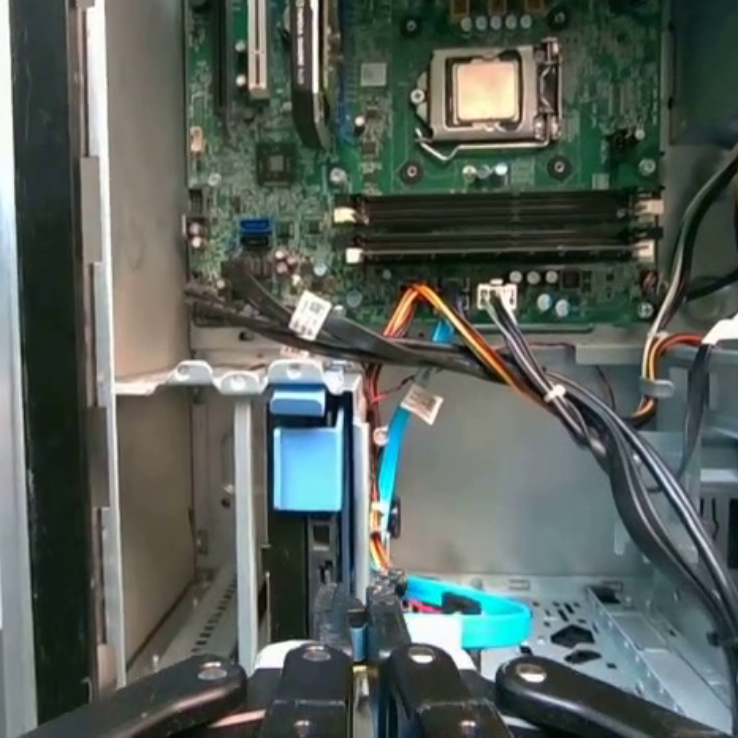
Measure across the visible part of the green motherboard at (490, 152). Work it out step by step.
Real size ≈ 24.2 cm
Endpoints: (189, 152), (659, 152)
Size in pixels = 659 - 189 = 470 px
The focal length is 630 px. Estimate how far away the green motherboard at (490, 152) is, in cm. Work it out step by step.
Depth = focal length * real size / size in pixels = 630 * 24.2 / 470 = 32.4 cm
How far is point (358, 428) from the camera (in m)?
0.208
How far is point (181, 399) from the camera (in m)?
0.340
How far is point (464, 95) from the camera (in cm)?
31.7
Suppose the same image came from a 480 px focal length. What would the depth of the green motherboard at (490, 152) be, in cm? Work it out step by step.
Depth = focal length * real size / size in pixels = 480 * 24.2 / 470 = 24.7 cm
